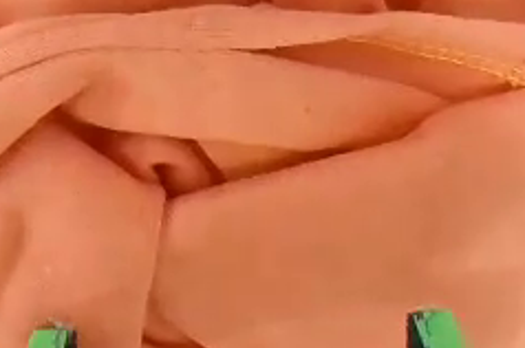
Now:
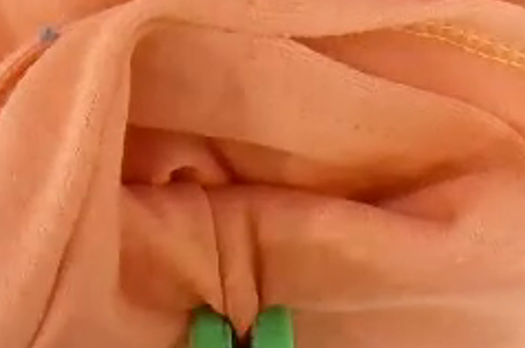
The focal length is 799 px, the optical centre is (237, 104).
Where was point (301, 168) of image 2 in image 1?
[275, 164]
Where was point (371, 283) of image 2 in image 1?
[341, 260]
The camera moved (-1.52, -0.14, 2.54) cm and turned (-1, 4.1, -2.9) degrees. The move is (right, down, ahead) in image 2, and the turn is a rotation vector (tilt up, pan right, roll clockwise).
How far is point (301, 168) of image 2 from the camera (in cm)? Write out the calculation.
In image 1: (275, 164)
Lens distortion: small
Corrected for the turn = (275, 164) rotated by (1, -4.1, 2.9) degrees = (215, 150)
Disparity in x = 215 - 301 = -86 px
Pixels from centre = 215 - 237 = -22 px
Depth = (focal length × move right - pixels from centre × move ahead) / disparity = (799 × (-1.52) - (-22) × 2.54) / (-86) = (-1214.48 - (-55.88)) / (-86) = -1158.6 / (-86) = 13.5 cm
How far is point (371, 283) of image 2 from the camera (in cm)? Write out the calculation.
In image 1: (341, 260)
Lens distortion: small
Corrected for the turn = (341, 260) rotated by (1, -4.1, 2.9) degrees = (275, 248)
Disparity in x = 275 - 371 = -96 px
Pixels from centre = 275 - 237 = 38 px
Depth = (focal length × move right - pixels from centre × move ahead) / disparity = (799 × (-1.52) - 38 × 2.54) / (-96) = (-1214.48 - 96.52) / (-96) = -1311 / (-96) = 13.7 cm
